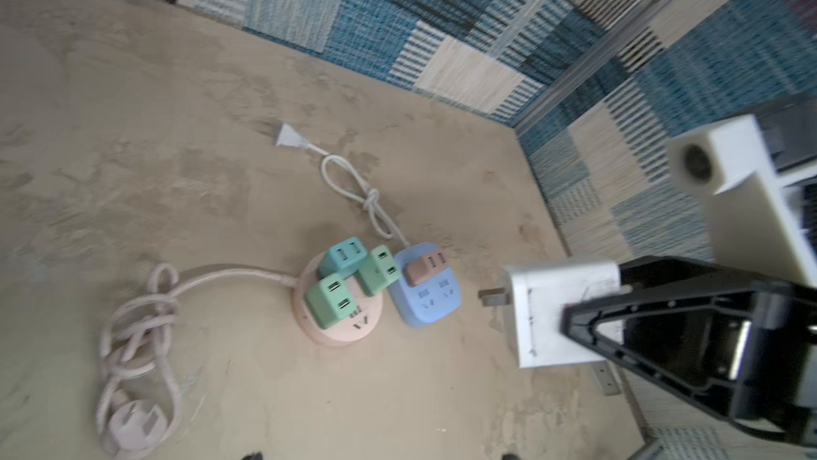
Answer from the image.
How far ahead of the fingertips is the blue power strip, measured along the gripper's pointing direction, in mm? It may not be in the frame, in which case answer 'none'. 283 millimeters
